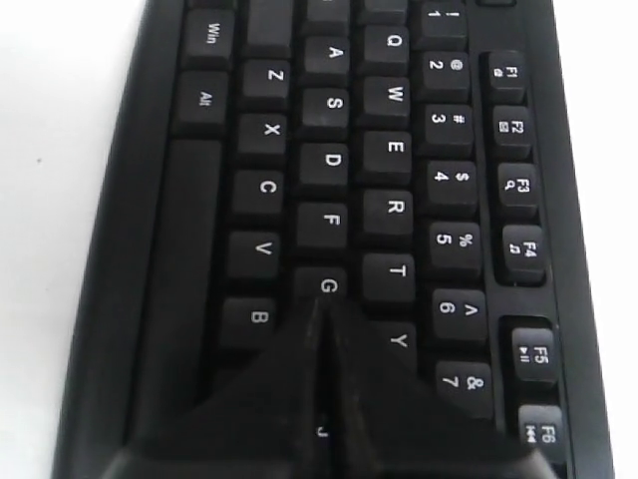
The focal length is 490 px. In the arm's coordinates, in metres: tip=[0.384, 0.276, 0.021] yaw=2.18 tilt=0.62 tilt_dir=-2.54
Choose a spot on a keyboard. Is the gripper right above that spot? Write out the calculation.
Keyboard: pixel (369, 152)
Spot straight below the gripper: (323, 356)
Gap right in the picture ~ 0.014 m
Gap up in the picture ~ 0.060 m
Picture right, in the arm's axes = (cos(yaw), sin(yaw)) = (cos(2.18), sin(2.18)) = (-0.572, 0.820)
Picture up, in the arm's axes = (-sin(yaw), cos(yaw)) = (-0.820, -0.572)
Move = gap right * picture right + gap up * picture up = 0.014 * (-0.572, 0.820) + 0.060 * (-0.820, -0.572) = (-0.057, -0.023) m
Target = tip + move = (0.384, 0.276) + (-0.057, -0.023) = (0.327, 0.253) m
Distance to move = sqrt((-0.057)**2 + (-0.023)**2) = 0.061 m
Lined up (within 0.02 m)? 0.061 >= 0.02, so no
